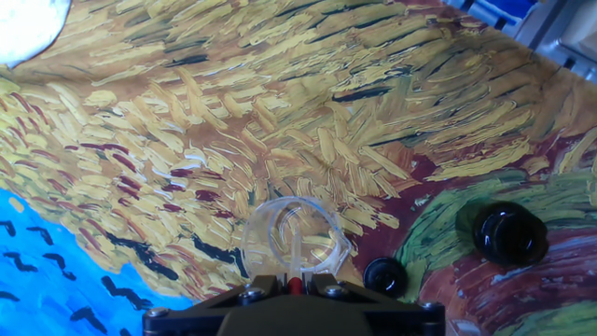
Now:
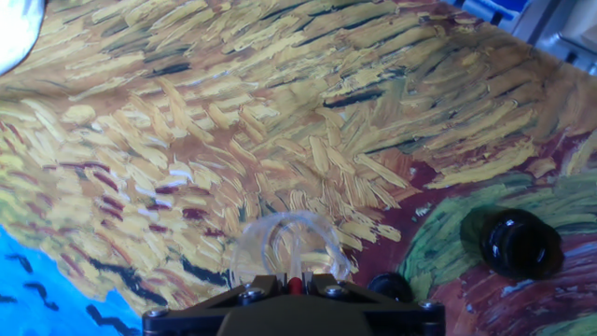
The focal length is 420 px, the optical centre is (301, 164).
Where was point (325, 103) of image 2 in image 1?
[333, 97]
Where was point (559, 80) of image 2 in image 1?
[556, 84]
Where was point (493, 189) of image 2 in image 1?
[489, 184]
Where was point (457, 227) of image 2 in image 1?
[453, 217]
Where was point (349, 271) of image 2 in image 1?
[349, 253]
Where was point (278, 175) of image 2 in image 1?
[286, 162]
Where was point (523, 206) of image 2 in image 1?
[516, 201]
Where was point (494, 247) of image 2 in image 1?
[486, 237]
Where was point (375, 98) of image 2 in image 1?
[381, 94]
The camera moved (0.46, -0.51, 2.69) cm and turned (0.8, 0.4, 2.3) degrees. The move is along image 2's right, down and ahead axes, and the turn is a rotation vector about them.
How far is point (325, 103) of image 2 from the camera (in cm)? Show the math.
Same point in image 1: (333, 97)
Lens distortion: small
Corrected for the turn = (333, 97) rotated by (-0.8, -0.4, -2.3) degrees = (327, 102)
Parallax in x = 327 - 325 = 2 px, too small to triangulate
Estimated depth ≈ 43.0 cm
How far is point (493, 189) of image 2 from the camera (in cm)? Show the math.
Same point in image 1: (489, 184)
Lens distortion: small
Corrected for the turn = (489, 184) rotated by (-0.8, -0.4, -2.3) degrees = (486, 182)
Parallax in x = 486 - 493 = -7 px, too small to triangulate
Estimated depth ≈ 40.7 cm
